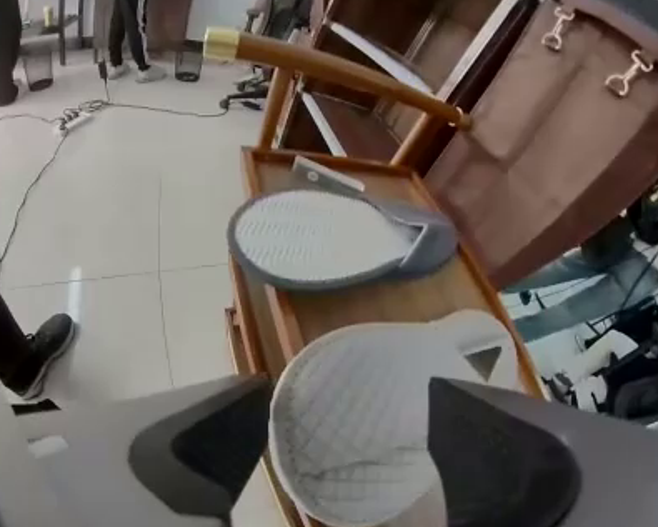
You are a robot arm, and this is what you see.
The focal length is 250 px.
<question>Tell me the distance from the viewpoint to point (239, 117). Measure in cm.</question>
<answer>147.1</answer>
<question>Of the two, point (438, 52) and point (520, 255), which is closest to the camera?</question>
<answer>point (520, 255)</answer>
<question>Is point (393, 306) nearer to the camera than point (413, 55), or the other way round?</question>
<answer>point (393, 306)</answer>
